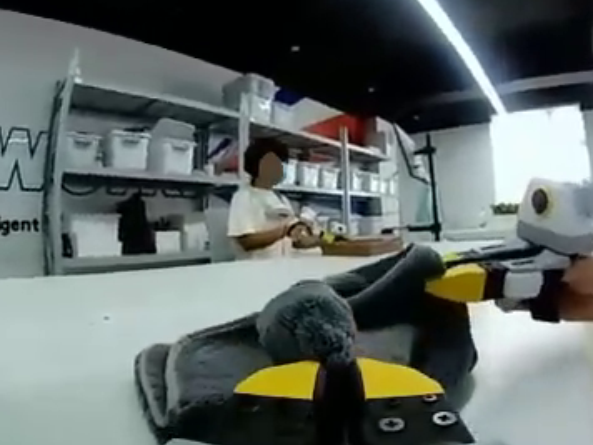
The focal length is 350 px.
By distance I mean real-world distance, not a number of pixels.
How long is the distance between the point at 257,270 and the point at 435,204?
62.81 inches

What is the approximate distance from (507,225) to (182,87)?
351.7 centimetres

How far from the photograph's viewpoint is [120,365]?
1.023 feet

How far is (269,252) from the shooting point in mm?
1742

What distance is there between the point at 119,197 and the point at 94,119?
66.3 cm

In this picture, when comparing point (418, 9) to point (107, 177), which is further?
point (418, 9)

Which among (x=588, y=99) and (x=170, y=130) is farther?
(x=588, y=99)

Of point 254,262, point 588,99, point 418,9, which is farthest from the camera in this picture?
point 588,99

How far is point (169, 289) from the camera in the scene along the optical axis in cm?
76.5

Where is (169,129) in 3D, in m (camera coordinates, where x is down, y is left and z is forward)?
(-0.646, 0.916, 2.328)

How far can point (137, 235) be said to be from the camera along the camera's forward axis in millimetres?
2378

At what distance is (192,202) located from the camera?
10.366ft

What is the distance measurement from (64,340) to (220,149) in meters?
3.155

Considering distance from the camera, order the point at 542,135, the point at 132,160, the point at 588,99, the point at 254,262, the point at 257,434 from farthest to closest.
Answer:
the point at 542,135 → the point at 588,99 → the point at 132,160 → the point at 254,262 → the point at 257,434

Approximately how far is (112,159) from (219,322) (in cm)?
191.2

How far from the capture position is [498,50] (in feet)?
11.037

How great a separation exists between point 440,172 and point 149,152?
16.860 ft

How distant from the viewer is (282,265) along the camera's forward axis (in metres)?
1.217

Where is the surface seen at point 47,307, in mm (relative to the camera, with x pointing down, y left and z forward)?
(159, 459, 513)

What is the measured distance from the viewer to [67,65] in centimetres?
218.2

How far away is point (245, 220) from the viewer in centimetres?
177.0

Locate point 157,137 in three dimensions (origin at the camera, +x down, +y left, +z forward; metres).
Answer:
(-0.576, 0.982, 2.279)

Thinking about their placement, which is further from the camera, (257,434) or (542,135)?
(542,135)
